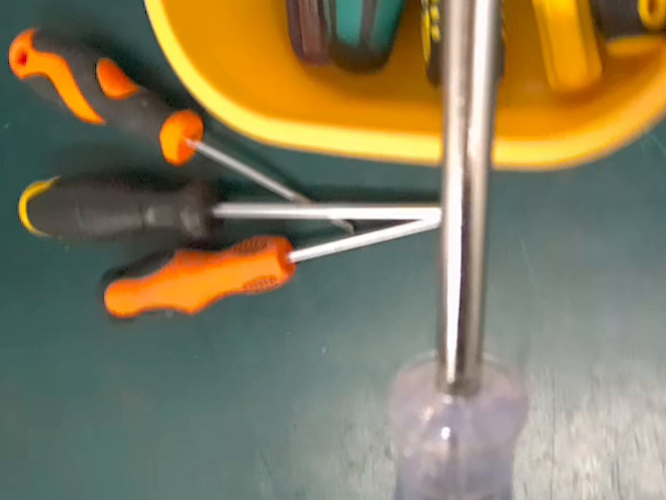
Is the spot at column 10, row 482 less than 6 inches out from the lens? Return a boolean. false
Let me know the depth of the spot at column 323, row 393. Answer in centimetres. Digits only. 28.8
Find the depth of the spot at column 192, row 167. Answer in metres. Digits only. 0.294
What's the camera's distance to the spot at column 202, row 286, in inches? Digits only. 10.9
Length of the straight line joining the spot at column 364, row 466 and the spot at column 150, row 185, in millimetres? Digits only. 144
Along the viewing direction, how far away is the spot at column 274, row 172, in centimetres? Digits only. 27.9
